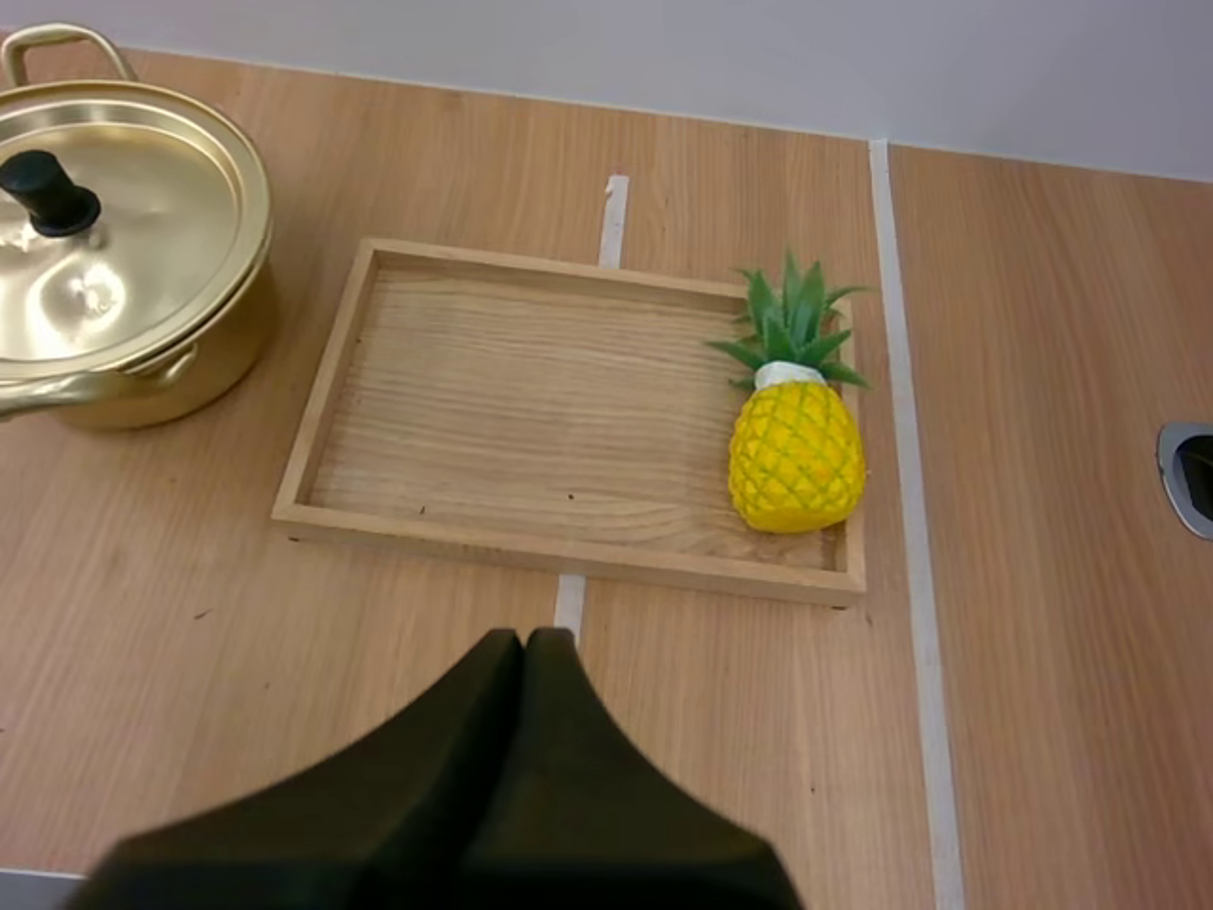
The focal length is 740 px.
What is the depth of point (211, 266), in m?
0.315
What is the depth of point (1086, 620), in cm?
34.8
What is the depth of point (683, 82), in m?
0.452
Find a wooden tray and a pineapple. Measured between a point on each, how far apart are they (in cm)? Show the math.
Wooden tray: at (516, 412), depth ≈ 36.3 cm
Pineapple: at (798, 473), depth ≈ 29.9 cm
Gap in the image plane ≈ 12.6 cm
Depth gap = 36.3 − 29.9 = 6.4 cm
Straight-line distance = √(gap in the image plane² + depth gap²) = √(12.6² + 6.4²) = 14.1 cm
